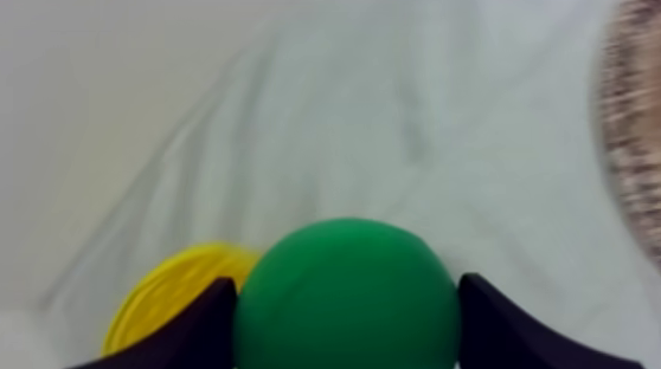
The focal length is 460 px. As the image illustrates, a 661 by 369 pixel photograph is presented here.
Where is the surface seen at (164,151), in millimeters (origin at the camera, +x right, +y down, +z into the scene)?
(-180, -36, 474)

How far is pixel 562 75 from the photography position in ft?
1.089

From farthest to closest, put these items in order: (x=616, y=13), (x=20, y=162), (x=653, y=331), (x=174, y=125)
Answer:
(x=174, y=125) → (x=20, y=162) → (x=616, y=13) → (x=653, y=331)

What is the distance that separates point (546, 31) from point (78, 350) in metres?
0.630

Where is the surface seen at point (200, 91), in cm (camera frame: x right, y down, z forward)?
(-13.4, -9.7, 45.7)

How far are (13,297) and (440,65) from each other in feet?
1.893

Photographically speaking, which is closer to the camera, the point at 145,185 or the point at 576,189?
the point at 576,189

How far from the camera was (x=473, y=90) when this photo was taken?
0.360 m

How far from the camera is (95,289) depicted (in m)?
0.493

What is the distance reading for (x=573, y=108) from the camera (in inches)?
12.82

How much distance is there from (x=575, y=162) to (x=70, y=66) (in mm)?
422

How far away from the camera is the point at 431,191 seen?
36.3cm

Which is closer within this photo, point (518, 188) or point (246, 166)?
point (518, 188)

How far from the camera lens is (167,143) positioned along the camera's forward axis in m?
0.472

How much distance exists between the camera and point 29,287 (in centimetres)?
49.1

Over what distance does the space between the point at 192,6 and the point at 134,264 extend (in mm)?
282

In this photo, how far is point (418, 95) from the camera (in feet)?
1.237

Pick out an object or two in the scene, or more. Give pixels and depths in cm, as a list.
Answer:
- pear (347,309): 10.8 cm
